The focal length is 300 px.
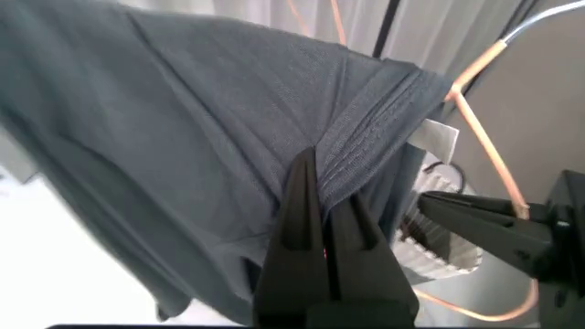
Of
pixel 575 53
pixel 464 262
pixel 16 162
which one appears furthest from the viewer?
pixel 16 162

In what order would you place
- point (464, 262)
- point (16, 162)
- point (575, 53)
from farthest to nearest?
1. point (16, 162)
2. point (575, 53)
3. point (464, 262)

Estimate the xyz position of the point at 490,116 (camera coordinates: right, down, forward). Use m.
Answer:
(0.989, -0.249, 1.450)

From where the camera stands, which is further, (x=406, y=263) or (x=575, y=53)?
(x=575, y=53)

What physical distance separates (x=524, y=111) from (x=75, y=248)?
203.3 cm

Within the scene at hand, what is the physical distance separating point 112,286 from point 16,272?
383 mm

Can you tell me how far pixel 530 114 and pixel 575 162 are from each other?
0.258m

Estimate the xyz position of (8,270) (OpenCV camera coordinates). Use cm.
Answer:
(-111.4, 40.8, 114.8)

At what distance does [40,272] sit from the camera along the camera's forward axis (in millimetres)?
1150

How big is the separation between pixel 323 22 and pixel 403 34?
16.15 inches

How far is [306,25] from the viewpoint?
46.45 inches

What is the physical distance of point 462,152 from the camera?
1.620m

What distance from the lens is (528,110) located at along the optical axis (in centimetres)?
128.0

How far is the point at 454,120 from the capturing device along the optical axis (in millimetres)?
1645

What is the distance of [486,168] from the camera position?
1486 mm

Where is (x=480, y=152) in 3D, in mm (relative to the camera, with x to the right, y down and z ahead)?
(971, -74, 1503)

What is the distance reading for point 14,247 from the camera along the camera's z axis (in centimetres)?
120.1

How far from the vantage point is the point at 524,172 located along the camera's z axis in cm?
132.1

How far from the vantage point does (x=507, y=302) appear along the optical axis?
3.979 ft

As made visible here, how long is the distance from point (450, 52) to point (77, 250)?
6.521ft

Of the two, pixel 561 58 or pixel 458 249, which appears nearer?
pixel 458 249

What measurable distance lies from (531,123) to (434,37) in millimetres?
578

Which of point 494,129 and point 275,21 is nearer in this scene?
point 275,21
